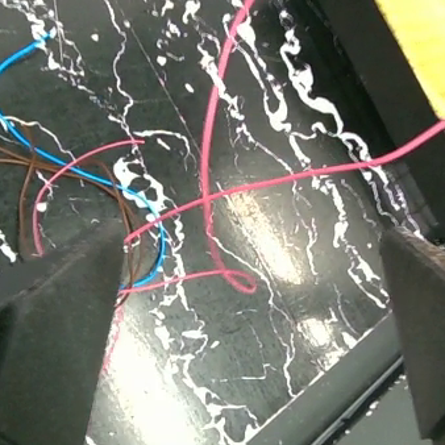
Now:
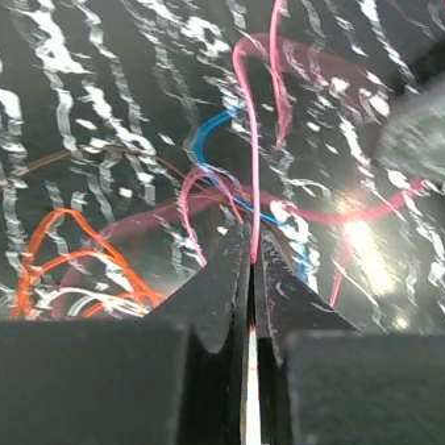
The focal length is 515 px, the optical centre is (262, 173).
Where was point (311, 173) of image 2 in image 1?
[162, 119]
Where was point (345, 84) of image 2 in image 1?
[197, 7]
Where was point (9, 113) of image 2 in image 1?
out of view
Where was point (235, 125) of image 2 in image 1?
[44, 61]
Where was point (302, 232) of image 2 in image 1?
[156, 198]
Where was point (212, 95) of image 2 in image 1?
[6, 20]
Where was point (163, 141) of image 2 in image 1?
out of view
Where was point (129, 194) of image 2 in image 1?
out of view
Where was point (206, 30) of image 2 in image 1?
out of view
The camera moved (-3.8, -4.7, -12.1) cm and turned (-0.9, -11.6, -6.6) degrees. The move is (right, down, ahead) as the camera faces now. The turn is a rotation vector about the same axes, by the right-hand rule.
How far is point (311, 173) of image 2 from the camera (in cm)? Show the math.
Match in image 1: (162, 119)
Lens distortion: small
Corrected for the turn = (162, 119) rotated by (0.9, 11.6, 6.6) degrees = (274, 107)
Shift in y = 107 - 173 = -66 px
Pixels from centre = 107 - 173 = -66 px
Depth = (focal length × move down - pixels from centre × move ahead) / shift = (515 × (-4.7) - (-66) × (-12.1)) / (-66) = (-2420.5 - 798.6) / (-66) = -3219.1 / (-66) = 48.8 cm
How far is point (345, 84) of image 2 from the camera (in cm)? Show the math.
Match in image 1: (197, 7)
Lens distortion: small
Corrected for the turn = (197, 7) rotated by (0.9, 11.6, 6.6) degrees = (321, -2)
Shift in y = -2 - 84 = -86 px
Pixels from centre = -2 - 173 = -175 px
Depth = (focal length × move down - pixels from centre × move ahead) / shift = (515 × (-4.7) - (-175) × (-12.1)) / (-86) = (-2420.5 - 2117.5) / (-86) = -4538 / (-86) = 52.8 cm
